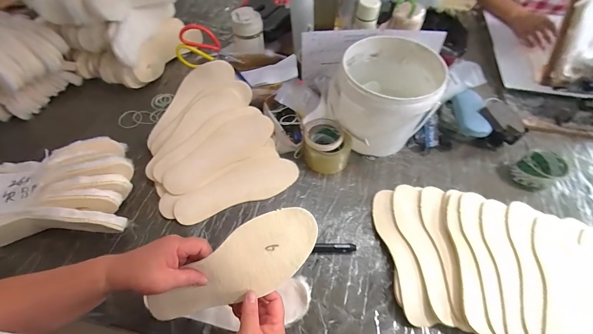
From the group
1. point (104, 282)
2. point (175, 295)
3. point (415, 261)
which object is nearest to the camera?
point (104, 282)

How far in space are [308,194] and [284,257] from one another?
0.254 meters

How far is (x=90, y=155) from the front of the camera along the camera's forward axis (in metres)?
0.539

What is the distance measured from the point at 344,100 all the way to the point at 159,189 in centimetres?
45.0

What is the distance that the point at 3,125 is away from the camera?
0.684 meters

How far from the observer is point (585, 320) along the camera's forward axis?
439 mm

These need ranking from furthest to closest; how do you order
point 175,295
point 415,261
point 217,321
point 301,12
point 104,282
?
point 301,12 > point 415,261 > point 217,321 > point 175,295 > point 104,282

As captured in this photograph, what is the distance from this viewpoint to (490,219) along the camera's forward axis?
0.534m

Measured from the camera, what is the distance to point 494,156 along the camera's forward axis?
0.678m

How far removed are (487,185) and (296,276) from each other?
483mm

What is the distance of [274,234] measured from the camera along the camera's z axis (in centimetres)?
37.9

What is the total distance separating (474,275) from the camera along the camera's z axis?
489 mm

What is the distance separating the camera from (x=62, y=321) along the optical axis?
0.340 metres

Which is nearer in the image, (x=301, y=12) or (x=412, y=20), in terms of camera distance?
(x=412, y=20)

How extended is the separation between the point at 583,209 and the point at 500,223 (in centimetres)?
24.0

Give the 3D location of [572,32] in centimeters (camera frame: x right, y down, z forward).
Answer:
(63.8, -31.1, 64.4)

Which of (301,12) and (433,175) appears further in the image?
(301,12)

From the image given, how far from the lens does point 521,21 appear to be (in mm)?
858

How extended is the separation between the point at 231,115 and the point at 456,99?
56.0 centimetres

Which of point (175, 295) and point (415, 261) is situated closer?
point (175, 295)

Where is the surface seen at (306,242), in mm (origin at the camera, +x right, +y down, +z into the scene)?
(13, 103, 382)

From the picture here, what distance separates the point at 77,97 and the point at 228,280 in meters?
0.713

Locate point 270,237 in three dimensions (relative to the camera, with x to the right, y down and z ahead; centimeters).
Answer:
(-3.5, 9.5, 37.7)
